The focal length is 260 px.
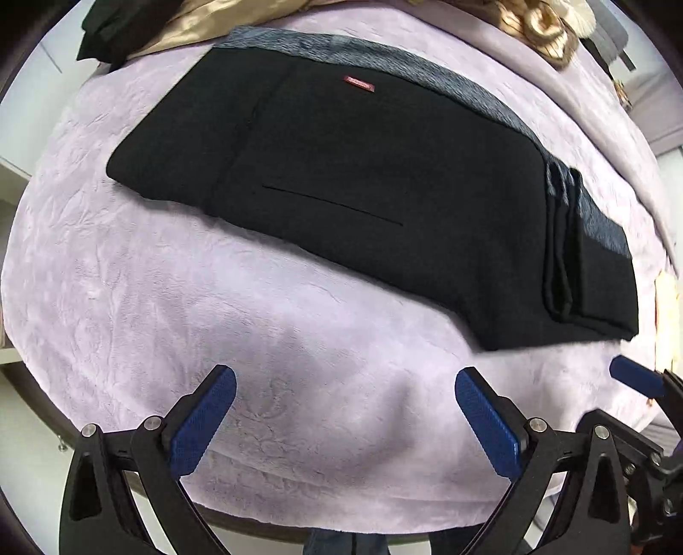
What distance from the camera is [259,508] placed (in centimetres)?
11.1

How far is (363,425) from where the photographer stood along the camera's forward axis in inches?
4.94

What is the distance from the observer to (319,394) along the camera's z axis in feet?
0.414

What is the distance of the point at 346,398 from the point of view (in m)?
0.128

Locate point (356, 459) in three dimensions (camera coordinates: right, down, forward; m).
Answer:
(0.007, 0.094, 0.124)

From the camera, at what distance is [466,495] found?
132 mm

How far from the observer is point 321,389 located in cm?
12.7

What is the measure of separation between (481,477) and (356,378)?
0.132 m

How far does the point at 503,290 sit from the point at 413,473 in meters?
0.126

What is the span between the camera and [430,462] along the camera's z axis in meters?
0.131

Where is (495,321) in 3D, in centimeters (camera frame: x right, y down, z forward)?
(9.4, 2.0, 14.1)

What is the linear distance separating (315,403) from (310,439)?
0.022 meters

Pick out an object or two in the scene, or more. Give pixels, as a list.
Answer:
- lilac bedspread (213,323)

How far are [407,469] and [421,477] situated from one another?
14 millimetres

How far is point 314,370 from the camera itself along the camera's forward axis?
127 mm
